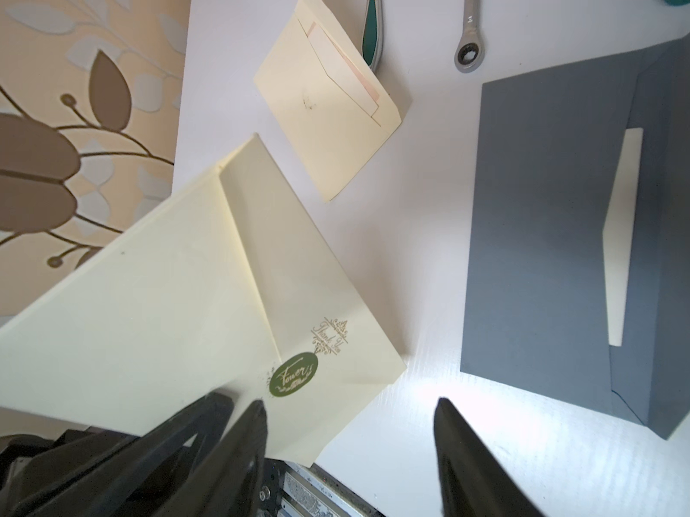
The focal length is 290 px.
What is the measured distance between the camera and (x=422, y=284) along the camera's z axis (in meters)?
0.260

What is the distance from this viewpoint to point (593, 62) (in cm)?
19.6

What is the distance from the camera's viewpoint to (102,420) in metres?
0.117

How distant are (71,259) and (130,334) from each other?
537 millimetres

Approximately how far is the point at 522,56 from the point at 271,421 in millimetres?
305

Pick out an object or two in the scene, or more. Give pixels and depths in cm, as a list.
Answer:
- round green sticker (294, 374): 17.1 cm

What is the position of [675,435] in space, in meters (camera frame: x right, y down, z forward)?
(0.196, 0.098, 0.172)

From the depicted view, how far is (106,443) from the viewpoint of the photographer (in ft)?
0.449

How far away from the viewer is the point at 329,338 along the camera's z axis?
0.172 m

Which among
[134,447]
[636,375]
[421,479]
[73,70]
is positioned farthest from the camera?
[73,70]

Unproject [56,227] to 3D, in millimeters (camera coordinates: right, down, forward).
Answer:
(-458, -46, 461)

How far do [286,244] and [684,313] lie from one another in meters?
0.233

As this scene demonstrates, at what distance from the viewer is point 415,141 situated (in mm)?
267

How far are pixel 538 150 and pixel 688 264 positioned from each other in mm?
107

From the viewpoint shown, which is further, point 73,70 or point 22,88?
point 73,70

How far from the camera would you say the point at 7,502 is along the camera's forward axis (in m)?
0.124

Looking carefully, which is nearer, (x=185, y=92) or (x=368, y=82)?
(x=368, y=82)

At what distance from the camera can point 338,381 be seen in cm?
20.4
